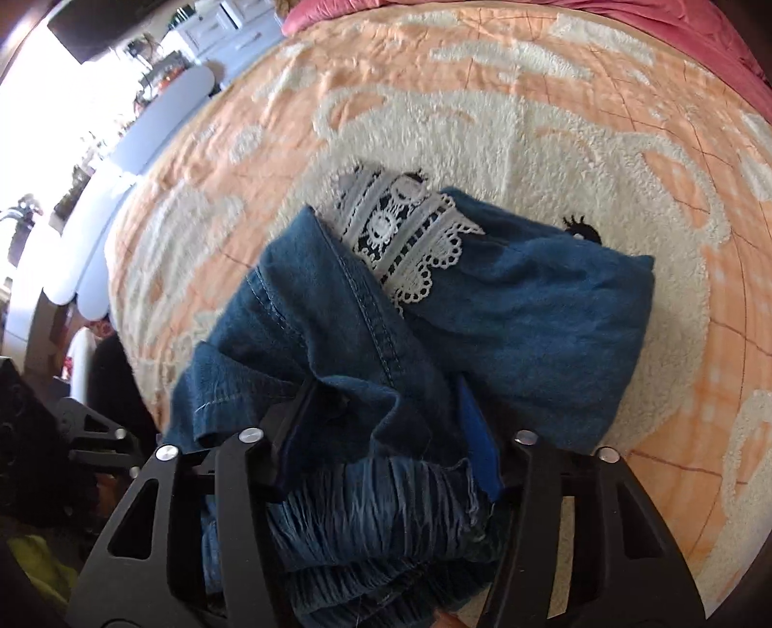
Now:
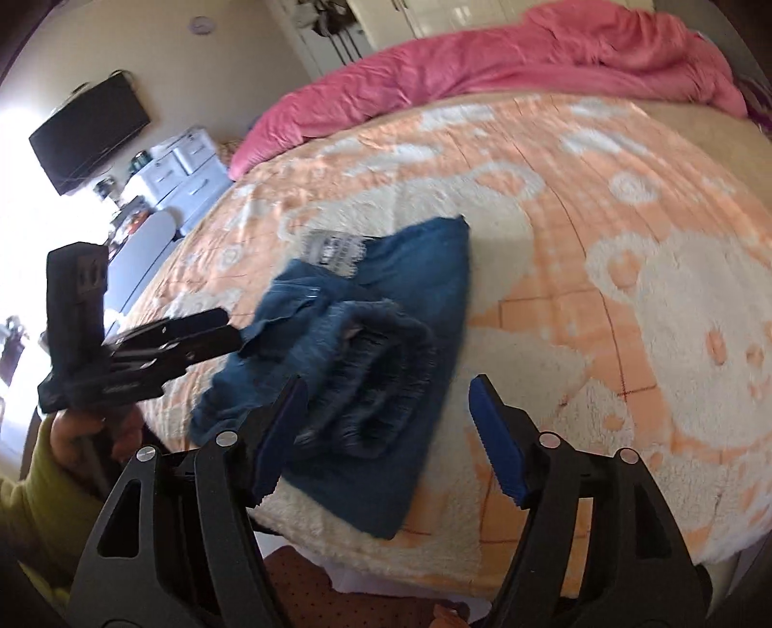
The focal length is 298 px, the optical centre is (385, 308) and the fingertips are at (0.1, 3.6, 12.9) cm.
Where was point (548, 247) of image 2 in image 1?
[713, 366]
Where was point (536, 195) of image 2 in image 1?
[721, 247]
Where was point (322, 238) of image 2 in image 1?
[380, 189]
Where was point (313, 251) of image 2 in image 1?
[355, 207]
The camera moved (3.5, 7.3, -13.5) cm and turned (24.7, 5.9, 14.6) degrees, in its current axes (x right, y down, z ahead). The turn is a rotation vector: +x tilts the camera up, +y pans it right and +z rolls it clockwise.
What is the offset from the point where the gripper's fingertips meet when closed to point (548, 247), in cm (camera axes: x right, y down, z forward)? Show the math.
Match in image 1: (713, 366)
Lens distortion: large, but it has little effect on this depth
Without the rotation = (713, 366) rotated by (-24.7, -5.9, -14.6) degrees = (705, 413)
Disparity in y = 413 − 247 = 166 px
Pixels from centre = 413 − 308 = 105 px
Depth = (focal length × move down − pixels from centre × move ahead) ÷ disparity = (298 × 7.3 − 105 × (-13.5)) ÷ 166 = (2175.4 − (-1417.5)) ÷ 166 = 3592.9 ÷ 166 = 21.6 cm
Right of the camera ≈ 13.4 cm
Down from the camera ≈ -5.1 cm
Offset = (right, down, depth) − fingertips = (13.4, -5.1, 21.6) − (0.1, 3.6, 12.9) = (13.3, -8.7, 8.7) cm
Between the fingers? no
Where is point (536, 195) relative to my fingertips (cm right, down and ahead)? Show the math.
Match in image 1: (721, 247)
Lens distortion: too large to triangulate
Depth by eye ≈ 26.5 cm
Right of the camera ≈ 15.7 cm
Down from the camera ≈ -11.7 cm
Offset = (right, down, depth) − fingertips = (15.7, -11.7, 26.5) − (0.1, 3.6, 12.9) = (15.6, -15.3, 13.6) cm
Between the fingers? no
